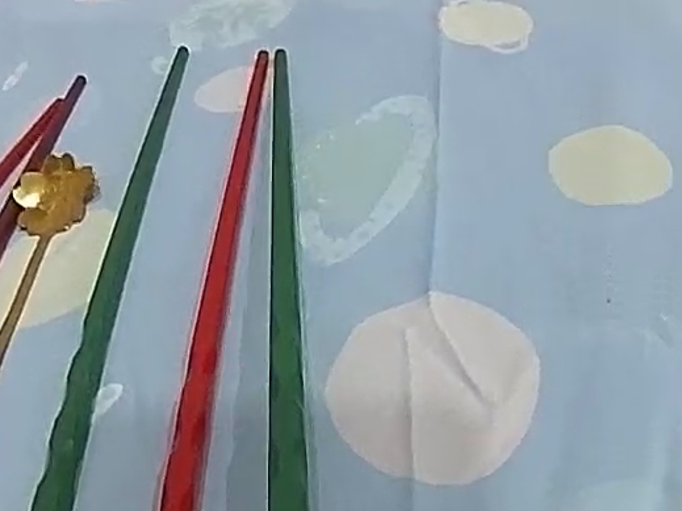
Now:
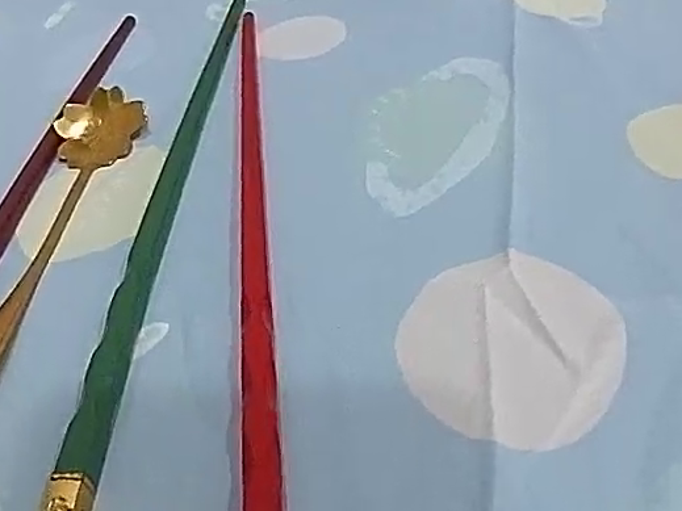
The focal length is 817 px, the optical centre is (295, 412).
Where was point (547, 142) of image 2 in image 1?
[470, 178]
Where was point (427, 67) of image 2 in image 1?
[358, 110]
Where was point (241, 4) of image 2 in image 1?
[183, 56]
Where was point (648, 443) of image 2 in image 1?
[559, 469]
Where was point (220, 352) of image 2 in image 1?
[168, 409]
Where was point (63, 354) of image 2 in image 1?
[31, 417]
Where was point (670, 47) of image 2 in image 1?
[595, 66]
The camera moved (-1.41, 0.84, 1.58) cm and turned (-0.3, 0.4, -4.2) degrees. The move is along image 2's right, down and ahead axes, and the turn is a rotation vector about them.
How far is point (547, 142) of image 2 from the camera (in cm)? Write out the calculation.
Match in image 1: (470, 178)
Lens distortion: too large to triangulate
Depth by eye ~ 19.1 cm
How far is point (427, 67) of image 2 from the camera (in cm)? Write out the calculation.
Match in image 1: (358, 110)
Lens distortion: too large to triangulate
Depth by eye ~ 22.1 cm
